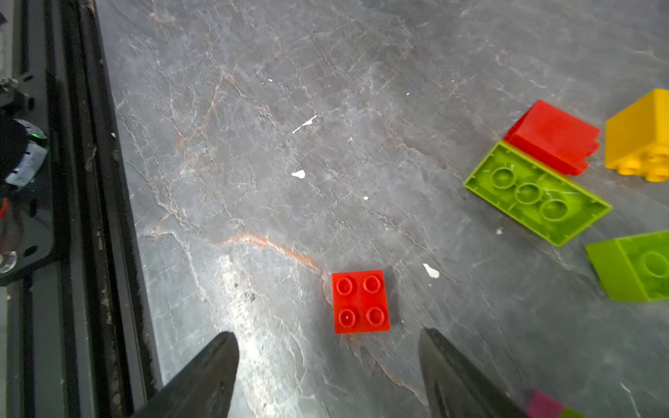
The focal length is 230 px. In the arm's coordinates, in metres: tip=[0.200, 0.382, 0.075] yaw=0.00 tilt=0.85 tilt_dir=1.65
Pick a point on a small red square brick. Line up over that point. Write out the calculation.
Small red square brick: pixel (360, 301)
Spot straight below the gripper: (335, 332)
Error right in the picture ≈ 0.016 m
Error up in the picture ≈ 0.015 m
Picture right, in the arm's axes = (cos(yaw), sin(yaw)) = (cos(0.00), sin(0.00)) = (1.000, 0.000)
Picture up, in the arm's axes = (-sin(yaw), cos(yaw)) = (0.000, 1.000)
Move = error right × picture right + error up × picture up = 0.016 × (1.000, 0.000) + 0.015 × (0.000, 1.000) = (0.016, 0.015) m
Target = tip + move = (0.200, 0.382) + (0.016, 0.015) = (0.216, 0.397) m
Length of the move = √(0.016² + 0.015²) = 0.022 m
Lined up before the move (within 0.02 m)? 0.022 ≥ 0.02, so no
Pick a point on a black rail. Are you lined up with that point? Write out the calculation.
Black rail: pixel (72, 217)
Spot straight below the gripper: (335, 332)
Error right in the picture ≈ -0.215 m
Error up in the picture ≈ 0.074 m
Picture right, in the arm's axes = (cos(yaw), sin(yaw)) = (cos(0.00), sin(0.00)) = (1.000, 0.000)
Picture up, in the arm's axes = (-sin(yaw), cos(yaw)) = (0.000, 1.000)
Move = error right × picture right + error up × picture up = -0.215 × (1.000, 0.000) + 0.074 × (0.000, 1.000) = (-0.215, 0.074) m
Target = tip + move = (0.200, 0.382) + (-0.215, 0.074) = (-0.015, 0.456) m
Length of the move = √((-0.215)² + 0.074²) = 0.227 m
Lined up (within 0.02 m)? 0.227 ≥ 0.02, so no
